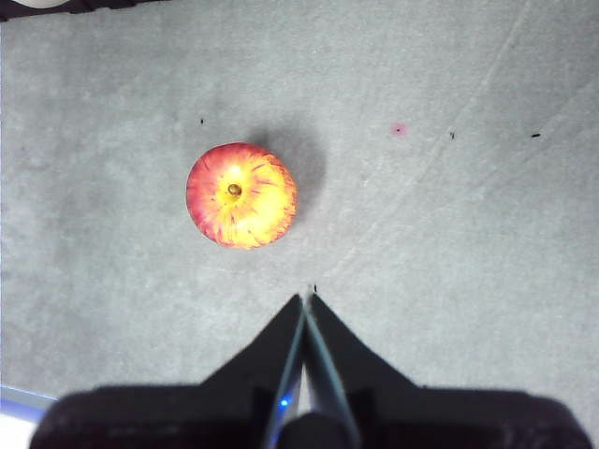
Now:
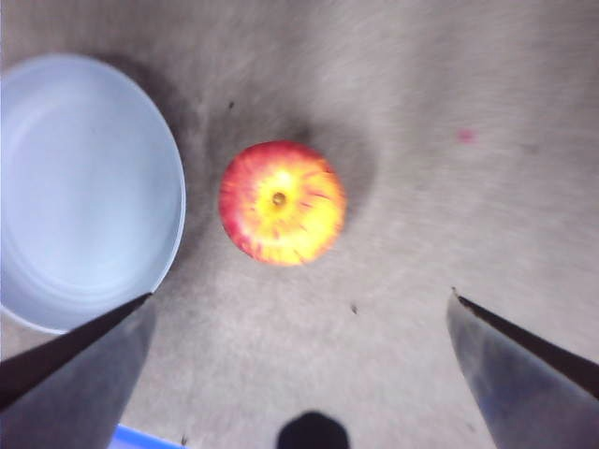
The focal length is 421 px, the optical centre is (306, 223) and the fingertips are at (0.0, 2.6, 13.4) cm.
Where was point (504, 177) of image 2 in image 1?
[431, 161]
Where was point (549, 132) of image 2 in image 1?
[466, 119]
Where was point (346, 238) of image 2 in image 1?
[304, 226]
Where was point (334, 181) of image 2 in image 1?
[281, 172]
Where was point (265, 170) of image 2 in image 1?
[221, 166]
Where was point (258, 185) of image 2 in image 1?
[217, 179]
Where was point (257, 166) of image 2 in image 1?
[215, 163]
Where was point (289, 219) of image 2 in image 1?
[242, 205]
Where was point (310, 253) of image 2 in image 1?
[263, 232]
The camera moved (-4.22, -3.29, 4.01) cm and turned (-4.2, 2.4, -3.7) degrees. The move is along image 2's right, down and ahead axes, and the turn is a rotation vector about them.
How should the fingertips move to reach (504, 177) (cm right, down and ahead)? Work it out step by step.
Match in image 1: (431, 161)
Lens distortion: small
Corrected for the turn = (431, 161) rotated by (4.2, -2.4, 3.7) degrees = (418, 138)
Disparity in x = 418 - 504 = -86 px
Pixels from centre = 418 - 306 = 112 px
Depth = (focal length * move right - pixels from centre * move ahead) / disparity = (421 * (-4.22) - 112 * 4.01) / (-86) = (-1776.62 - 449.12) / (-86) = -2225.74 / (-86) = 25.9 cm
Right of the camera = (x - centre x) * depth / focal length = (504 - 306) * 25.9 / 421 = 12.2 cm
Down from the camera = (y - centre y) * depth / focal length = (177 - 223) * 25.9 / 421 = -2.8 cm
From the fingertips = (right, down, depth) - fingertips = (12.2, -2.8, 25.9) - (0.0, 2.6, 13.4) = (12.2, -5.4, 12.5) cm
Between the fingers? no
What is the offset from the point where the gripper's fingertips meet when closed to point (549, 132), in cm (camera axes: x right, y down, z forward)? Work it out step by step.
Match in image 1: (466, 119)
Lens distortion: small
Corrected for the turn = (466, 119) rotated by (4.2, -2.4, 3.7) degrees = (456, 98)
Disparity in x = 456 - 549 = -93 px
Pixels from centre = 456 - 306 = 150 px
Depth = (focal length * move right - pixels from centre * move ahead) / disparity = (421 * (-4.22) - 150 * 4.01) / (-93) = (-1776.62 - 601.5) / (-93) = -2378.12 / (-93) = 25.6 cm
Right of the camera = (x - centre x) * depth / focal length = (549 - 306) * 25.6 / 421 = 14.8 cm
Down from the camera = (y - centre y) * depth / focal length = (132 - 223) * 25.6 / 421 = -5.5 cm
From the fingertips = (right, down, depth) - fingertips = (14.8, -5.5, 25.6) - (0.0, 2.6, 13.4) = (14.8, -8.1, 12.2) cm
Between the fingers? no
